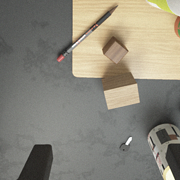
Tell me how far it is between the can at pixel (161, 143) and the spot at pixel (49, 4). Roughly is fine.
Roughly 34 cm.

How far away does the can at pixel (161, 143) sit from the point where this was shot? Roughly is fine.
Roughly 42 cm.

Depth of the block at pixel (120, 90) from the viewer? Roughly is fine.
Roughly 36 cm.

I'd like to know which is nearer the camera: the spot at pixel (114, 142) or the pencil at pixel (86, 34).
The pencil at pixel (86, 34).

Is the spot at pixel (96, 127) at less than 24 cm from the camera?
No.

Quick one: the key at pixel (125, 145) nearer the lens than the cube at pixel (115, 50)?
No.

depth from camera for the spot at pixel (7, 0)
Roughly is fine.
Roughly 33 cm.

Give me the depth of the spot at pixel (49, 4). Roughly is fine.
Roughly 33 cm.

